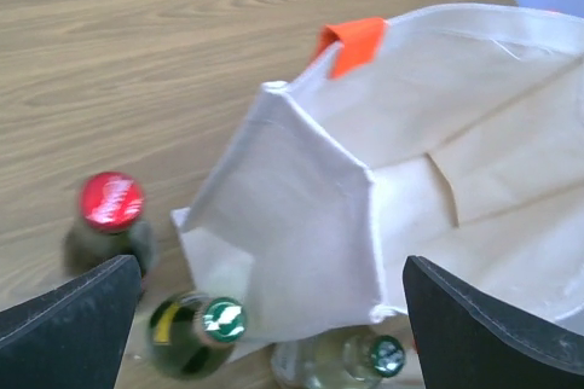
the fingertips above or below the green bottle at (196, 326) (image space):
above
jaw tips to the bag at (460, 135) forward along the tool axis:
31.0 cm
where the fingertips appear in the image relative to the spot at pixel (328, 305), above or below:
above
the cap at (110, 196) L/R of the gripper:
left
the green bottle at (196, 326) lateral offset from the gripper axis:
4.5 cm to the left
